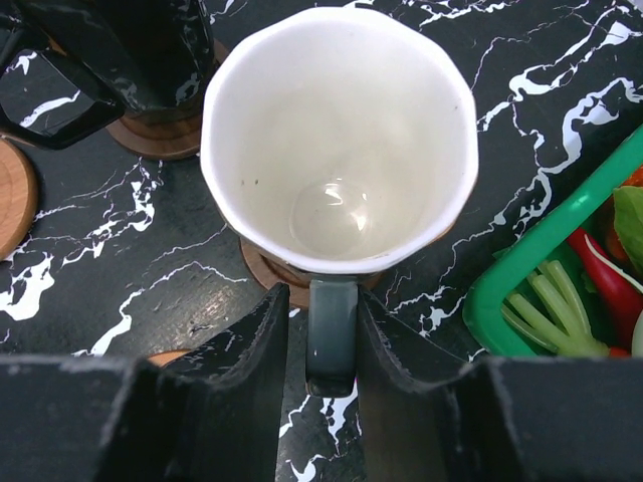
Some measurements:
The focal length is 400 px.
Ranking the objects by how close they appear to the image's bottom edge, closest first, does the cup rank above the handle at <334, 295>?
no
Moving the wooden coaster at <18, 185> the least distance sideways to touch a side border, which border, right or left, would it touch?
left
